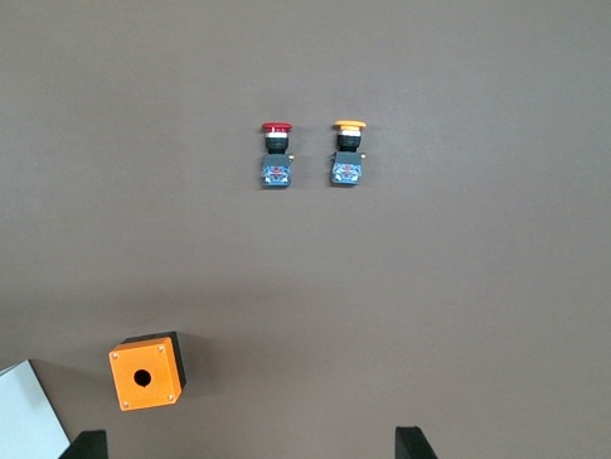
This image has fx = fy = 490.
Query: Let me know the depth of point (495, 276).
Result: It's roughly 64.6 cm from the lens.
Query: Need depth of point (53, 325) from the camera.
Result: Roughly 63.8 cm.
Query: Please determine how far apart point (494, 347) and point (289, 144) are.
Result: Around 38.2 cm, point to point.
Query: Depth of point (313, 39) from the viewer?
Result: It's roughly 62.2 cm from the lens.
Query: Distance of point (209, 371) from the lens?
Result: Its depth is about 64.6 cm.
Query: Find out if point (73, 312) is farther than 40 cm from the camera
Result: Yes.
